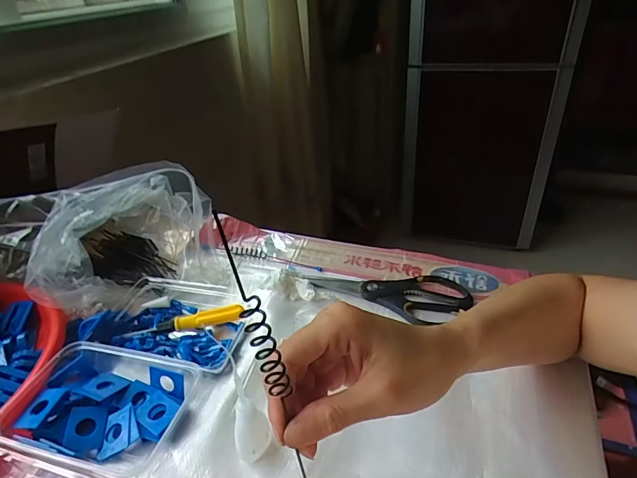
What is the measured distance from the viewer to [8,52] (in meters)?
1.192

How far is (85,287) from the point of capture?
1.722 ft

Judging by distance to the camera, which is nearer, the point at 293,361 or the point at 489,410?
the point at 293,361

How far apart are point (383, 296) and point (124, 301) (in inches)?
13.22

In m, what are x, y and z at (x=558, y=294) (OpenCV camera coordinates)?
(0.226, 0.052, 0.386)

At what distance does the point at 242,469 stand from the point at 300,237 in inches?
14.17

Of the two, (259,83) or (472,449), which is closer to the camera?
(472,449)

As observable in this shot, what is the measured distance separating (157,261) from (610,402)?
0.780m

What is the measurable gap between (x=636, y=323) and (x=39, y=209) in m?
0.674

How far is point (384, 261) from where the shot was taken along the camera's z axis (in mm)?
593

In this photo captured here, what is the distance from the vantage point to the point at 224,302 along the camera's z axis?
52.5cm

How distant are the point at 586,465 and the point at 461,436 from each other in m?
0.100

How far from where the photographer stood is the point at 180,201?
61.0 cm

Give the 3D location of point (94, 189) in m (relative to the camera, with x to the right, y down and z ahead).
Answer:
(-0.325, -0.072, 0.594)

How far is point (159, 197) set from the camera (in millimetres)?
616

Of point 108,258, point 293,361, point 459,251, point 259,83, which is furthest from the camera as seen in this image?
point 459,251

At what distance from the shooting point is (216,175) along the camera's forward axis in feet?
5.888

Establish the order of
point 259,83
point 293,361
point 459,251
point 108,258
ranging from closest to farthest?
point 293,361, point 108,258, point 259,83, point 459,251

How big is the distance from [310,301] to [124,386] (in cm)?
22.8

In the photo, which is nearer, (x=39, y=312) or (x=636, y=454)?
(x=39, y=312)

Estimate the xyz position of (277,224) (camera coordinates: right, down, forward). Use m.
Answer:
(-0.209, -0.073, 2.101)

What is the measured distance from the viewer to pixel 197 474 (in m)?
0.357

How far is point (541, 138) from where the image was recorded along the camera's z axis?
6.146ft
